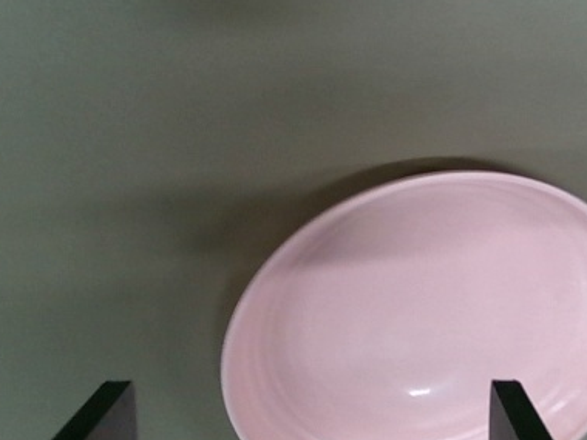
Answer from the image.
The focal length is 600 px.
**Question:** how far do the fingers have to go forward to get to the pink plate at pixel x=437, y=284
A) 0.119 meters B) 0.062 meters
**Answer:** A

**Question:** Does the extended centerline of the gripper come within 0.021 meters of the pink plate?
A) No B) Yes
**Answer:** A

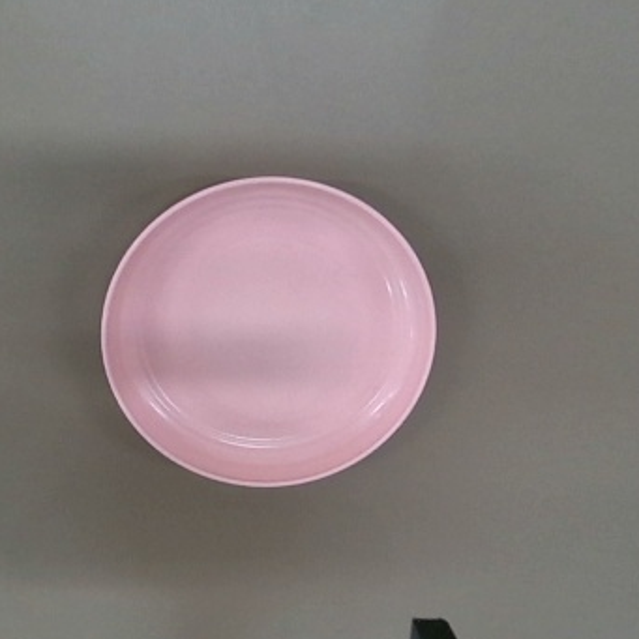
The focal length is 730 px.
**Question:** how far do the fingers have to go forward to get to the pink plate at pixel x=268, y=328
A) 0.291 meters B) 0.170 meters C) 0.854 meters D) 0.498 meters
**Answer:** A

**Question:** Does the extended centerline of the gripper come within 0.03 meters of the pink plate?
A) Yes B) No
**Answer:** B

